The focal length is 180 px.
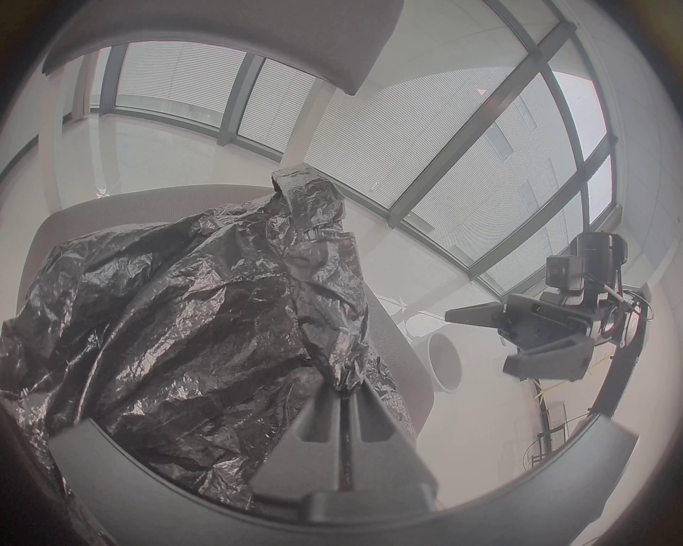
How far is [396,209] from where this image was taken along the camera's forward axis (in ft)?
4.726

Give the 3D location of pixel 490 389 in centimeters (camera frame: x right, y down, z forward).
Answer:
(113.6, 87.5, 101.1)

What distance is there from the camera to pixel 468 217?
4.897ft

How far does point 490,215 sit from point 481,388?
1.550 meters

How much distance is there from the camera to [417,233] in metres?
1.593

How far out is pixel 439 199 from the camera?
1.375 metres

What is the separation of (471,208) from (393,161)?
865mm

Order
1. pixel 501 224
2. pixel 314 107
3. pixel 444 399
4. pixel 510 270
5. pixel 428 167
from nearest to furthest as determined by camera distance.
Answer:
1. pixel 314 107
2. pixel 444 399
3. pixel 428 167
4. pixel 501 224
5. pixel 510 270

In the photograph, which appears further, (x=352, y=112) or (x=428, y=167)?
(x=428, y=167)

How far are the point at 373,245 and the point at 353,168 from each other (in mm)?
626

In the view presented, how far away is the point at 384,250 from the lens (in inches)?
47.53

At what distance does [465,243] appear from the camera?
5.680 ft

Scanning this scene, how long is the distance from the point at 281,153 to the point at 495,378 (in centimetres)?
248.9

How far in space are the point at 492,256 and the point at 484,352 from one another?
1.206 metres

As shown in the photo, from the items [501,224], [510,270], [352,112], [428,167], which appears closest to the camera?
[352,112]

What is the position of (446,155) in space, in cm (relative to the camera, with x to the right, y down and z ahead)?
(75.3, -85.5, 106.1)

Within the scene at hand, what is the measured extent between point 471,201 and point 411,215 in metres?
0.576

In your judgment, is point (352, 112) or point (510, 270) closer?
point (352, 112)

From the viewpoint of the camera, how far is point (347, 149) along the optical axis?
1.145 metres

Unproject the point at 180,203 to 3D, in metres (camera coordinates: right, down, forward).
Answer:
(-0.167, -0.074, 0.142)

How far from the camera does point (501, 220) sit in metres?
1.485

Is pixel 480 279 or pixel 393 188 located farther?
pixel 480 279

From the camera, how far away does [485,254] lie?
186.6 centimetres
